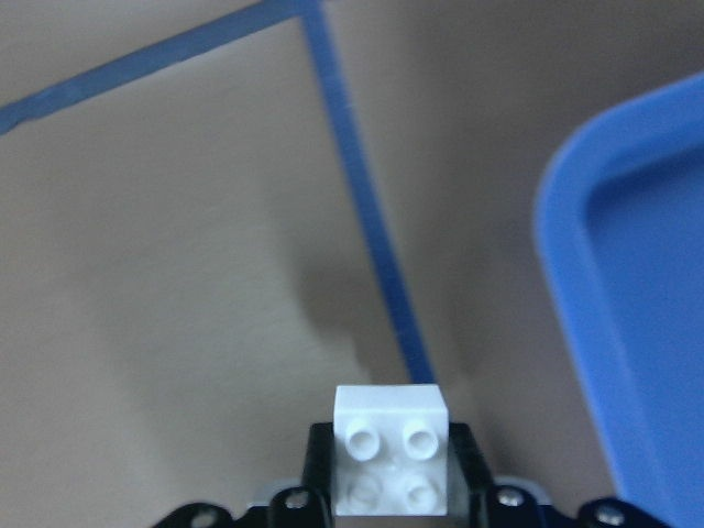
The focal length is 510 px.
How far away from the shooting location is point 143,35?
193mm

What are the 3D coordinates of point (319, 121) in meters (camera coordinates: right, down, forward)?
(-0.014, -0.054, 0.194)

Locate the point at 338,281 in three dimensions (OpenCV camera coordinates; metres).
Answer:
(-0.007, 0.007, 0.201)

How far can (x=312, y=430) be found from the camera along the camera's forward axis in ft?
0.495

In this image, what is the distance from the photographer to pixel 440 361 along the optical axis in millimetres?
203

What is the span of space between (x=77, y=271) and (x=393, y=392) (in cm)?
13.7

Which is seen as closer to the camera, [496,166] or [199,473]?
[496,166]

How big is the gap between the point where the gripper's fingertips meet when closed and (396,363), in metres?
0.047

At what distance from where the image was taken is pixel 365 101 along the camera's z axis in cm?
19.3

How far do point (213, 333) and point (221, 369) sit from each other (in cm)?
1.5

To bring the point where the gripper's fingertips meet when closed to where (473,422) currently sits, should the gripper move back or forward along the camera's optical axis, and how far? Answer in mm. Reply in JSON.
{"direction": "forward", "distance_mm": 44}

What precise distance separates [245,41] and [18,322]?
0.482 ft

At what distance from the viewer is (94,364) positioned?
21.0cm

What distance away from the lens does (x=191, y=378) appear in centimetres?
20.9

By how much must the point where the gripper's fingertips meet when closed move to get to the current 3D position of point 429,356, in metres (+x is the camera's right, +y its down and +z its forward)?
(0.017, -0.021, 0.042)

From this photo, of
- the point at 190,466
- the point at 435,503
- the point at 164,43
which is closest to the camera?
the point at 435,503

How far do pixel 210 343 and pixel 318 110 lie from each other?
102 mm

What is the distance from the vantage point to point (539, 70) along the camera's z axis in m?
0.188

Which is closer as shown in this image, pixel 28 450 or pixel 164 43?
pixel 164 43

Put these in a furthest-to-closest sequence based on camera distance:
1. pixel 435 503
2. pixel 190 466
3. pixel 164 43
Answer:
pixel 190 466, pixel 164 43, pixel 435 503

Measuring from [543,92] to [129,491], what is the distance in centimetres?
23.4

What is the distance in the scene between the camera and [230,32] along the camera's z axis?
19.2cm

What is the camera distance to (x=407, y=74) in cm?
19.1

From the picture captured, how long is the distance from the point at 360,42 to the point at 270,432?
159 millimetres

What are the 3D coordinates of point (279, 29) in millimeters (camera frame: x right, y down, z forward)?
(-29, -88, 191)

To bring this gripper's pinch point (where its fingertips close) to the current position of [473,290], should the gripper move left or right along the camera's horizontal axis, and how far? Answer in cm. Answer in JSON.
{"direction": "right", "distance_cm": 3.4}

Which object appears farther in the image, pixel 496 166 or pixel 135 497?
pixel 135 497
